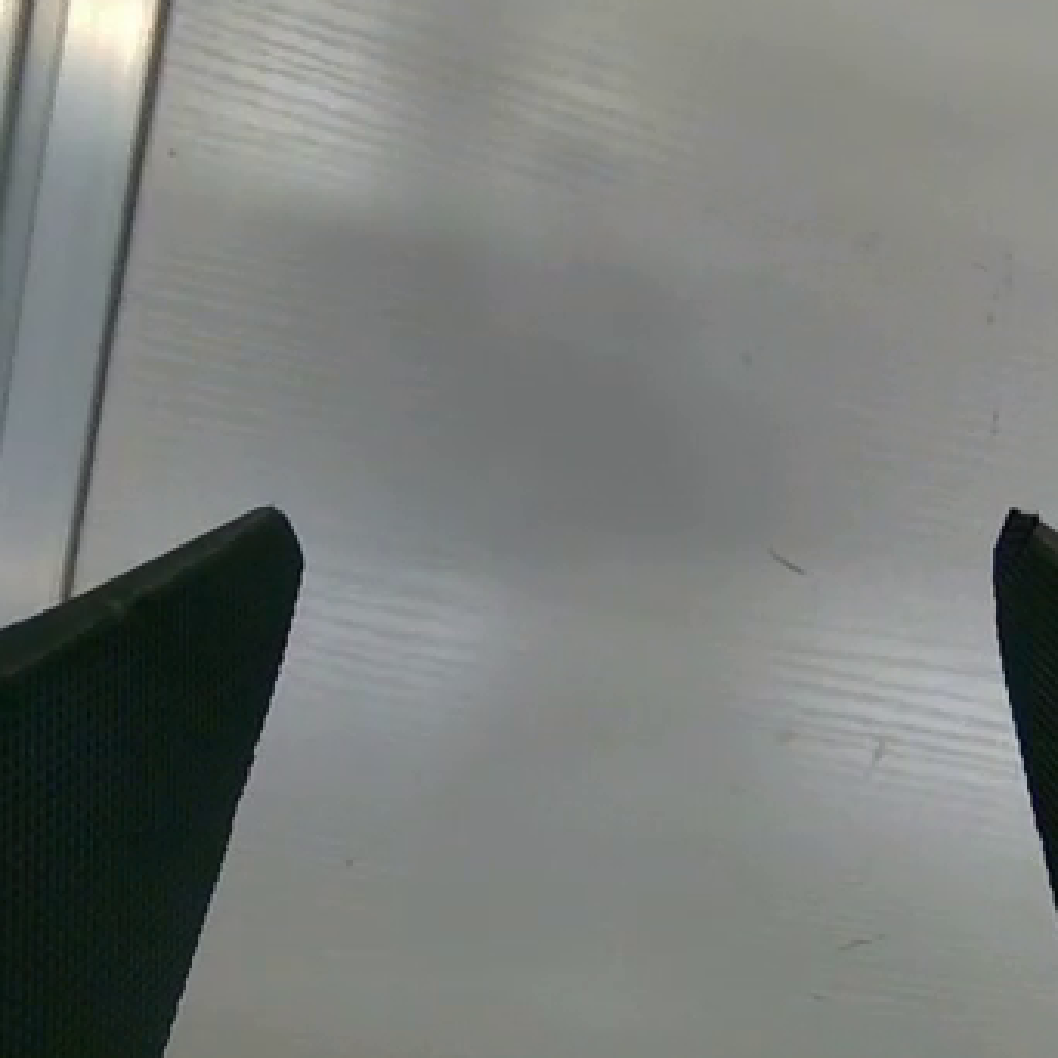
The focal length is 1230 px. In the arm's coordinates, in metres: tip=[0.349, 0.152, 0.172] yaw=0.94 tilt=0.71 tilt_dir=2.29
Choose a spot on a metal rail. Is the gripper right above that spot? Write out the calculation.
Metal rail: at (7, 109)
Where the gripper would land: (541, 337)
Error right in the picture: about -0.114 m
Error up in the picture: about 0.052 m
Picture right, in the arm's axes = (cos(yaw), sin(yaw)) = (cos(0.94), sin(0.94)) = (0.590, 0.808)
Picture up, in the arm's axes = (-sin(yaw), cos(yaw)) = (-0.808, 0.590)
Move = error right * picture right + error up * picture up = -0.114 * (0.590, 0.808) + 0.052 * (-0.808, 0.590) = (-0.109, -0.061) m
New position = tip + move = (0.349, 0.152) + (-0.109, -0.061) = (0.240, 0.091) m
Distance to move = sqrt((-0.109)^2 + (-0.061)^2) = 0.125 m
Lined up (within 0.02 m)? 0.125 >= 0.02, so no
